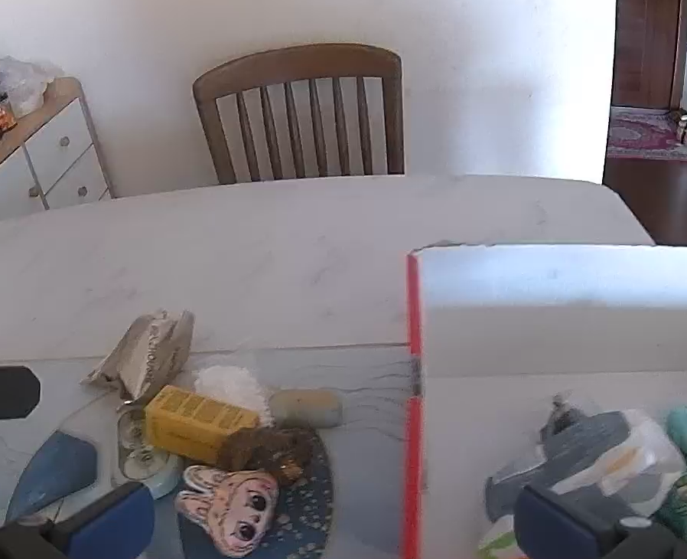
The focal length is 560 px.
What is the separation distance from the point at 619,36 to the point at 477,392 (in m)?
2.90

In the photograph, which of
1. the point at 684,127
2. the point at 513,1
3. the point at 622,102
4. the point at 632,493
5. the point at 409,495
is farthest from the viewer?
the point at 622,102

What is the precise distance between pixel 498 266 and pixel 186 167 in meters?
1.20

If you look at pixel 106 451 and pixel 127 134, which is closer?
pixel 106 451

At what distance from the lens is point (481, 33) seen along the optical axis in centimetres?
119.4

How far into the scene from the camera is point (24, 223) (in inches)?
28.84

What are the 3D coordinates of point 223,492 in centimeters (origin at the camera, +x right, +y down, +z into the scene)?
(-6.9, 12.0, 30.3)

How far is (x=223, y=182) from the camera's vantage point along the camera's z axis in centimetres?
130.8

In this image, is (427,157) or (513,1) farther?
(427,157)

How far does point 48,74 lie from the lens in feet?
4.05

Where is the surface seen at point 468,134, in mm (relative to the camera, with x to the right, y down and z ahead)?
(302, -359, 1346)

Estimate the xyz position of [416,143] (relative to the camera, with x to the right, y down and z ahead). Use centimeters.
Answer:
(17.7, -33.5, 136.8)

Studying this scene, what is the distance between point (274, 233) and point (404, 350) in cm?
22.5

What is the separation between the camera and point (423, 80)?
1.27 m

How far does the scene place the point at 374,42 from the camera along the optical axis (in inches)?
48.04

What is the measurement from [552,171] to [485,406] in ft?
3.81

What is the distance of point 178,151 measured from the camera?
138.4 cm

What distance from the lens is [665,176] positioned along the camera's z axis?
2.25 m

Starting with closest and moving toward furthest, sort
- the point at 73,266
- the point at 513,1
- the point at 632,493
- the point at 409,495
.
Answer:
1. the point at 409,495
2. the point at 632,493
3. the point at 73,266
4. the point at 513,1

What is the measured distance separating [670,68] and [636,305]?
301.6cm

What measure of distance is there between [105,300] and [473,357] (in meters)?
0.36

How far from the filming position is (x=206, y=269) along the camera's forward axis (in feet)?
1.84
